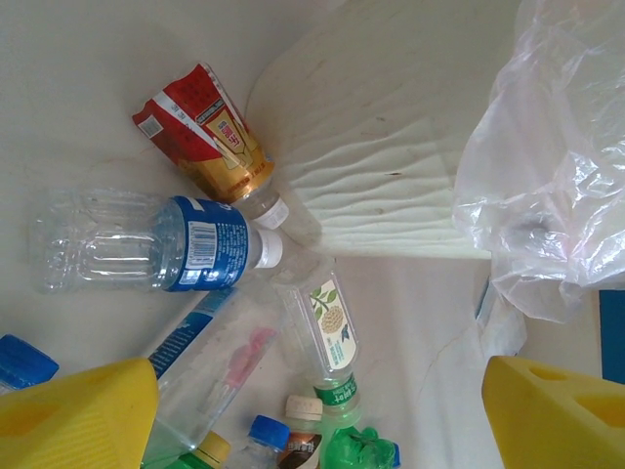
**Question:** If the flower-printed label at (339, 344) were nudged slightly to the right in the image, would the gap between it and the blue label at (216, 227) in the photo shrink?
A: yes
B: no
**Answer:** B

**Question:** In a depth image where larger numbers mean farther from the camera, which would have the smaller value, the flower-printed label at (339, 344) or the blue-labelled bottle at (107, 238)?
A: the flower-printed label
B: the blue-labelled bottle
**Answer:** B

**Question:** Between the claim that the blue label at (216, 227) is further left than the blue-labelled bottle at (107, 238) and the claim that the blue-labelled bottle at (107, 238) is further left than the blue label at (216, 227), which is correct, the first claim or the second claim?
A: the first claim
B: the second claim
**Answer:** B

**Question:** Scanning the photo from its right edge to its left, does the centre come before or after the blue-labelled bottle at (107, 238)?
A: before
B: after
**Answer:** A

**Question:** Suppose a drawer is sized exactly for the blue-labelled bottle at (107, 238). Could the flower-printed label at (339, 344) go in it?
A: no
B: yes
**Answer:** B

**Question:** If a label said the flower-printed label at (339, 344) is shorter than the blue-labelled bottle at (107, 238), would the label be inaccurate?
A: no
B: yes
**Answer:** A

